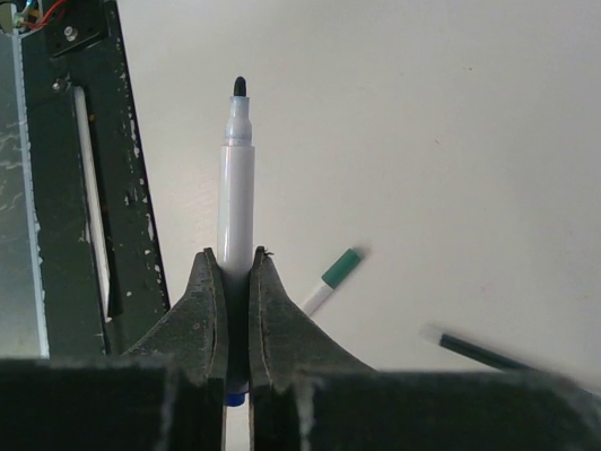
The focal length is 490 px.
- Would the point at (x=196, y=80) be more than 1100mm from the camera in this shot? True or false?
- False
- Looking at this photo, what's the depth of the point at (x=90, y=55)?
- 465mm
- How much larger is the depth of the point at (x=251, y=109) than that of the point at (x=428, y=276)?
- 59mm
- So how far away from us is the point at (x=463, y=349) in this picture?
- 337mm
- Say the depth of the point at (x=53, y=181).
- 444mm
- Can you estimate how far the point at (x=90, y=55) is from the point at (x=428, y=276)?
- 380mm
